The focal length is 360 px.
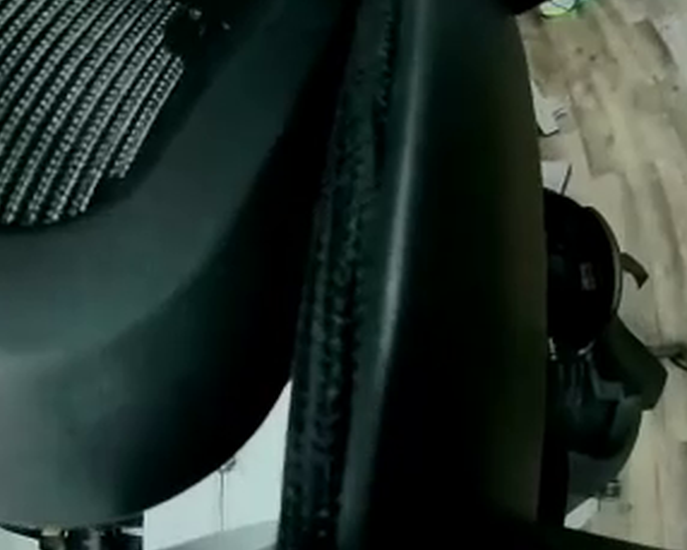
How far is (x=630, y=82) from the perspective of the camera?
0.955 metres

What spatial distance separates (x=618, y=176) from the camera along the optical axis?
3.000ft

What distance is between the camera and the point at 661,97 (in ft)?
2.818

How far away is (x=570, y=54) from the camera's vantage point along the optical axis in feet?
3.869

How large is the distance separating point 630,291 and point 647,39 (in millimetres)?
957

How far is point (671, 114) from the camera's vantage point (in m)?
0.823

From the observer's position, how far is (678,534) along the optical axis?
486mm

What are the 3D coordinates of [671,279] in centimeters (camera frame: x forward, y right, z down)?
(72.0, 83.4, -1.7)

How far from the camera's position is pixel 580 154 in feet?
3.412

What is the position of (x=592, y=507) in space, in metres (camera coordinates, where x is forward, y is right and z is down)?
(0.666, 0.621, 0.576)

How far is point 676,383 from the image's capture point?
2.076 feet

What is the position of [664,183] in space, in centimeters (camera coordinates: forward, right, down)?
(79.8, 88.5, -29.4)

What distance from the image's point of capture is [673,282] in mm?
712
